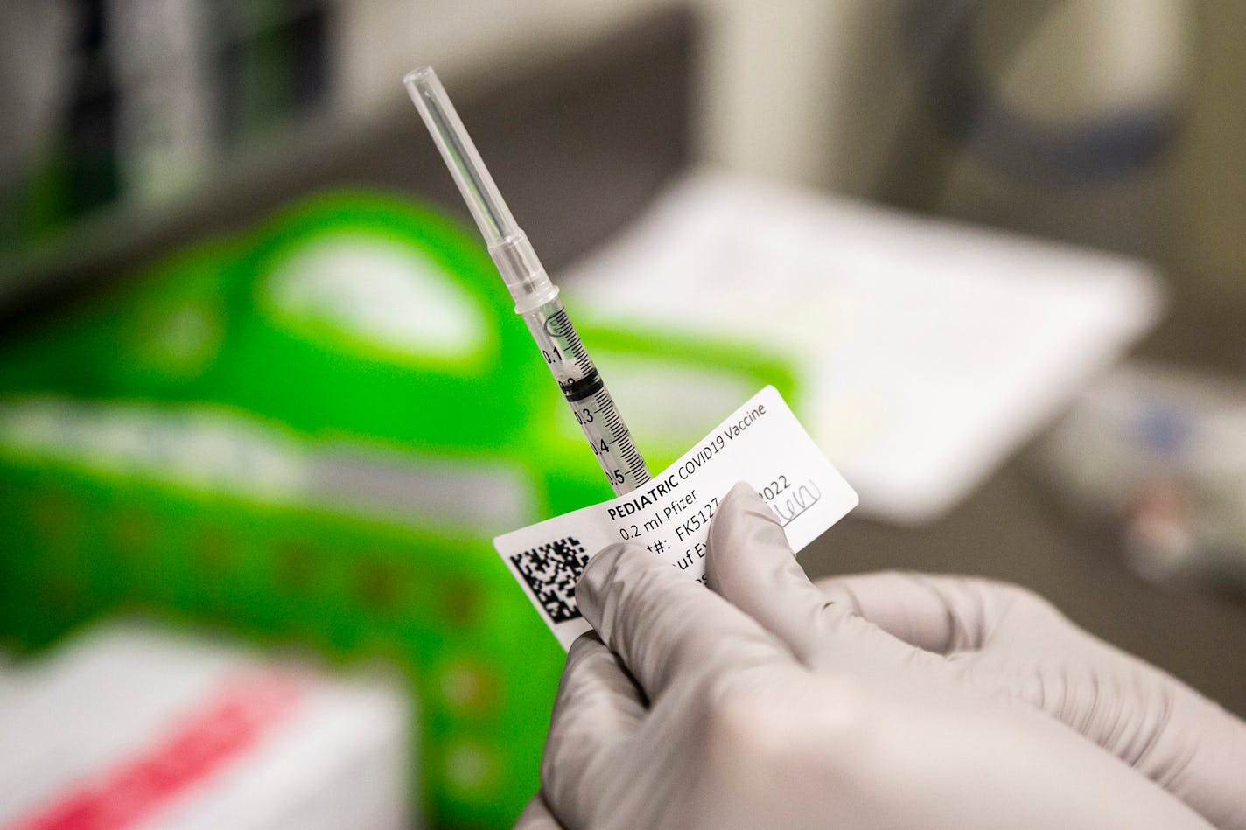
How long is the white label at (683, 509), measured along its longest visible side, in centimetres? Answer in a sentence.
Answer:
Taking its longest dimension, the white label at (683, 509) measures about 5 cm.
Can you estimate how far the white label at (683, 509) is from the syringe at (529, 287), in centimetres? Answer in a sentence.
Answer:
Measured in 3D, the distance from the syringe at (529, 287) to the white label at (683, 509) is 4 cm.
what depth is the qr code at
Use centimetres. Answer in a sentence.
Answer:
The depth of the qr code is 29 cm.
Depth reading at the syringe, in centimetres? Answer in a sentence.
Answer:
Relative to the camera, the syringe sits at a depth of 29 cm.
